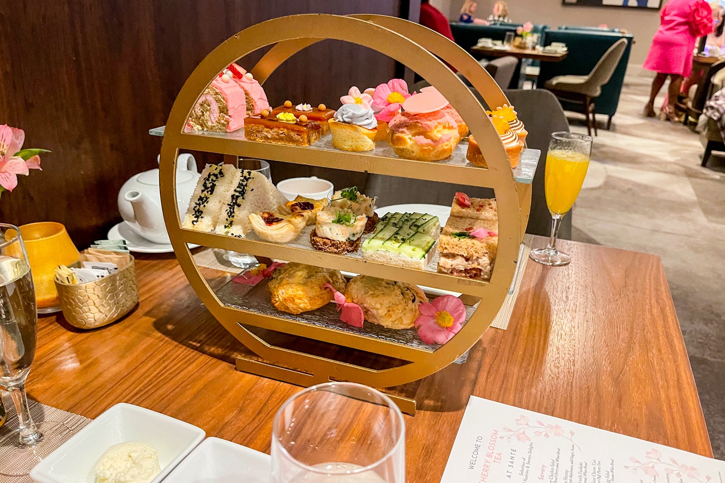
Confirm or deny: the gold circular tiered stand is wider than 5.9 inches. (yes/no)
yes
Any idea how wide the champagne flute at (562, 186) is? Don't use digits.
two inches
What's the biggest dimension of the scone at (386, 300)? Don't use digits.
three inches
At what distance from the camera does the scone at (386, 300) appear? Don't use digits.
twenty-nine inches
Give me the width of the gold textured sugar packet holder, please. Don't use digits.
four inches
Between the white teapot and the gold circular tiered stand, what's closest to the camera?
the gold circular tiered stand
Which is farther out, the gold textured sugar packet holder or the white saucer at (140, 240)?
the white saucer
